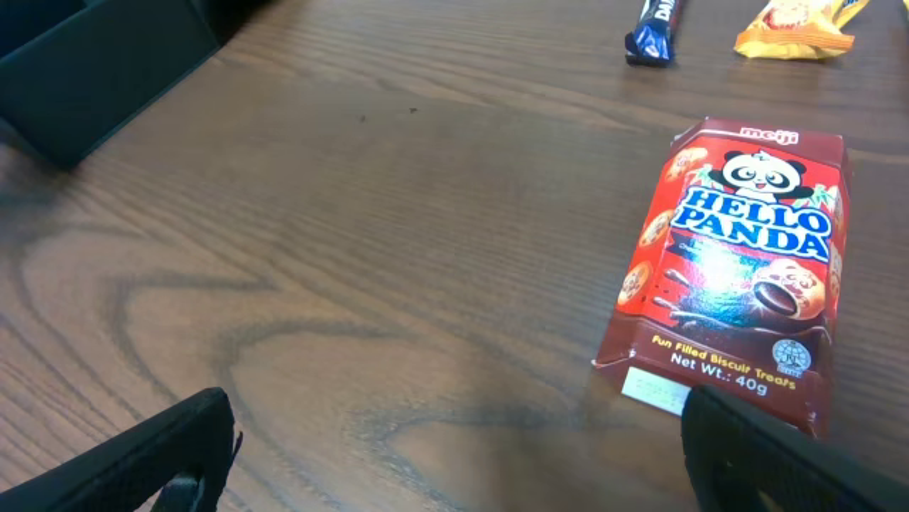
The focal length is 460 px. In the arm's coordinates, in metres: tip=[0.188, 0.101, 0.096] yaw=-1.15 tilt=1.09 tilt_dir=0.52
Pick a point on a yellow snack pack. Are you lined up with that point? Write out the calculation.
Yellow snack pack: pixel (793, 30)
Where the gripper would land if it went straight down: (497, 509)
Offset right in the image ≈ 0.204 m
Offset up in the image ≈ 0.262 m
Image right, in the arm's axes = (cos(yaw), sin(yaw)) = (cos(-1.15), sin(-1.15)) = (0.408, -0.913)
Image up, in the arm's axes = (-sin(yaw), cos(yaw)) = (0.913, 0.408)
Move = offset right × image right + offset up × image up = 0.204 × (0.408, -0.913) + 0.262 × (0.913, 0.408) = (0.322, -0.079) m
New position = tip + move = (0.188, 0.101) + (0.322, -0.079) = (0.510, 0.022) m
Distance to move = √(0.322² + (-0.079)²) = 0.332 m
Lined up (within 0.02 m)? 0.332 ≥ 0.02, so no
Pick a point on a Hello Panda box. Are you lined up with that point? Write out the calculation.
Hello Panda box: pixel (725, 320)
Where the gripper would land if it went straight down: (497, 509)
Offset right in the image ≈ 0.089 m
Offset up in the image ≈ 0.053 m
Image right, in the arm's axes = (cos(yaw), sin(yaw)) = (cos(-1.15), sin(-1.15)) = (0.408, -0.913)
Image up, in the arm's axes = (-sin(yaw), cos(yaw)) = (0.913, 0.408)
Move = offset right × image right + offset up × image up = 0.089 × (0.408, -0.913) + 0.053 × (0.913, 0.408) = (0.085, -0.060) m
New position = tip + move = (0.188, 0.101) + (0.085, -0.060) = (0.273, 0.041) m
Distance to move = √(0.085² + (-0.060)²) = 0.104 m
Lined up (within 0.02 m)? 0.104 ≥ 0.02, so no
